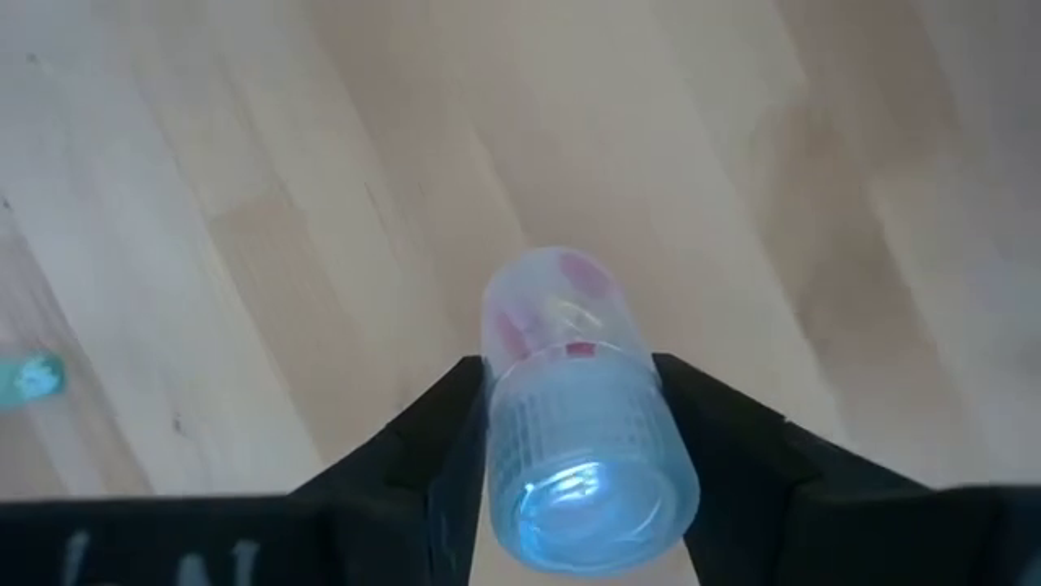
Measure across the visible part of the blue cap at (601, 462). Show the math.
Physical span: about 3.0 cm
Edge pixels: (489, 482), (683, 448)
Apparent span = sqrt((683 - 489)^2 + (482 - 448)^2) = 197 px
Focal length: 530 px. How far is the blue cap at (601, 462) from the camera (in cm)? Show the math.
Distance from the camera = focal length * physical span / apparent span = 530 * 3.0 / 197 = 8.1 cm
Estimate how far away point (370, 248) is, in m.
0.251
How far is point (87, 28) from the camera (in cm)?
25.9
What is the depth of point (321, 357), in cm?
25.8
